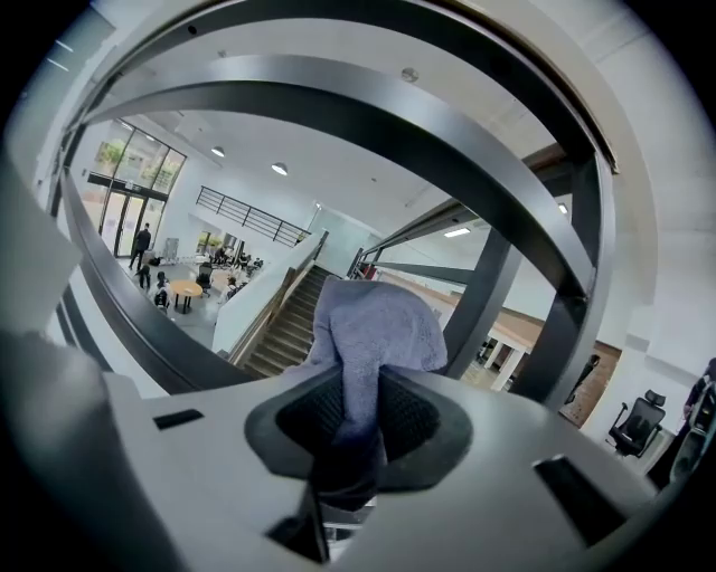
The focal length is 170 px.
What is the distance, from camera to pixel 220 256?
29.742 ft

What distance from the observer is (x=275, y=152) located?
16.789ft

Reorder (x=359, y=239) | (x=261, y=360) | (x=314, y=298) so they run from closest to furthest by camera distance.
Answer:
(x=261, y=360) → (x=314, y=298) → (x=359, y=239)

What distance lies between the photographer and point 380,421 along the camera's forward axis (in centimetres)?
10.6

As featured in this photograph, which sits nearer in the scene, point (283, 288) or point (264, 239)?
point (283, 288)

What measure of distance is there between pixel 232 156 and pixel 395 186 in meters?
6.998

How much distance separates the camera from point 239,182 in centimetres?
587.5

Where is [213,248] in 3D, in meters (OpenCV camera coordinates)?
(-9.238, -2.134, 8.668)

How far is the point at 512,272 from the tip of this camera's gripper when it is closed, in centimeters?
30.3

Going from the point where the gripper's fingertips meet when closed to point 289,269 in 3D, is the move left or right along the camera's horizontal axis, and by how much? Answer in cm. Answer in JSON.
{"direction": "left", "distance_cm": 178.6}

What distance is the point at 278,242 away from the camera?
6.180m

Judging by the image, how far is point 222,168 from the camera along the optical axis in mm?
5658

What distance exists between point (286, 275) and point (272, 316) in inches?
45.46

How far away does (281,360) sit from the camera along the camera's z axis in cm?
350.6

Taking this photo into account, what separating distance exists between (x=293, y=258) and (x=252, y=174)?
526.8cm

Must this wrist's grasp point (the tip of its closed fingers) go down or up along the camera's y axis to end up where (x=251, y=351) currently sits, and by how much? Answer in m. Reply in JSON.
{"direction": "down", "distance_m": 1.535}

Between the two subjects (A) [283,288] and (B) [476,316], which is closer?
(B) [476,316]

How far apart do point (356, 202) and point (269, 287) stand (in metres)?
4.602

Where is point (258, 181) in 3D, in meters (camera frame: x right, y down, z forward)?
(-4.247, -4.280, 5.952)

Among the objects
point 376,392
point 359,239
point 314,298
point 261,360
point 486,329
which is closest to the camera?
point 376,392

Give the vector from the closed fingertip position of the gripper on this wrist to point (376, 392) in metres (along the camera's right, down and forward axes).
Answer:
(0.019, 0.026, 0.001)

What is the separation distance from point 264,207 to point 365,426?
7.903 m

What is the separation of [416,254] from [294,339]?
202.79 inches

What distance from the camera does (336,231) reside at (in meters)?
7.908

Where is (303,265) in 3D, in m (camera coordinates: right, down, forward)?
(-1.780, -0.544, 5.273)

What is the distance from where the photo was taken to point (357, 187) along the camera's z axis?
232.71 inches
